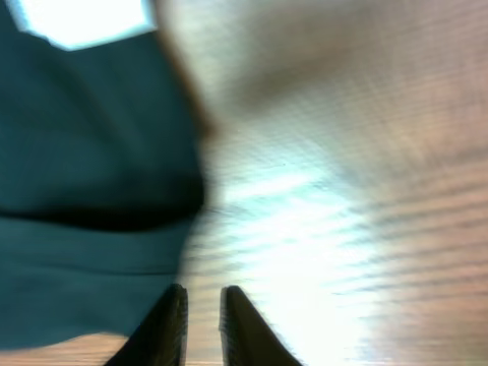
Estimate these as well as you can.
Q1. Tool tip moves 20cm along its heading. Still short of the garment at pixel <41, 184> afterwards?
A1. no

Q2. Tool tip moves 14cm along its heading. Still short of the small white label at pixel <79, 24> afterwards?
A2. no

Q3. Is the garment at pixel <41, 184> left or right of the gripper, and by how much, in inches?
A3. left 3.0in

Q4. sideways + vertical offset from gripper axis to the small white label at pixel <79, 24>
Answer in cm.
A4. left 4.5cm; up 7.4cm

